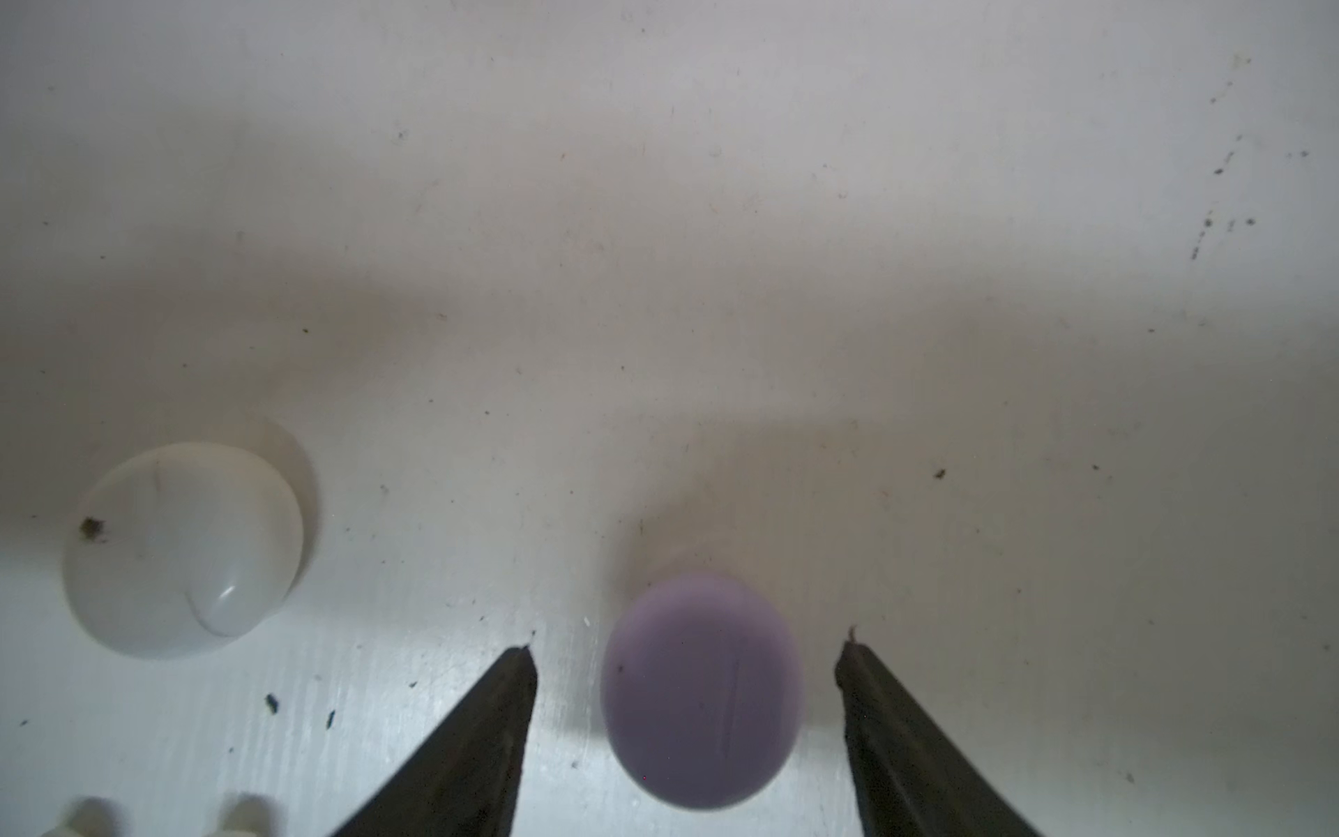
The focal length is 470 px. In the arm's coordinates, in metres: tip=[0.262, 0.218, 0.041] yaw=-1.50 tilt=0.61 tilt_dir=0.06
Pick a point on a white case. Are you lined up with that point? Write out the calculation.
White case: pixel (182, 546)
Going straight down, the gripper lands at: (680, 623)
Gap right in the image ≈ -0.115 m
Gap up in the image ≈ 0.022 m
Image right, in the arm's axes = (cos(yaw), sin(yaw)) = (cos(-1.50), sin(-1.50)) = (0.071, -0.997)
Image up, in the arm's axes = (-sin(yaw), cos(yaw)) = (0.997, 0.071)
Move = gap right · image right + gap up · image up = -0.115 · (0.071, -0.997) + 0.022 · (0.997, 0.071) = (0.014, 0.116) m
Target = tip + move = (0.262, 0.218) + (0.014, 0.116) = (0.276, 0.334) m
Length of the move = √(0.014² + 0.116²) = 0.117 m
Lined up (within 0.02 m)? 0.117 ≥ 0.02, so no
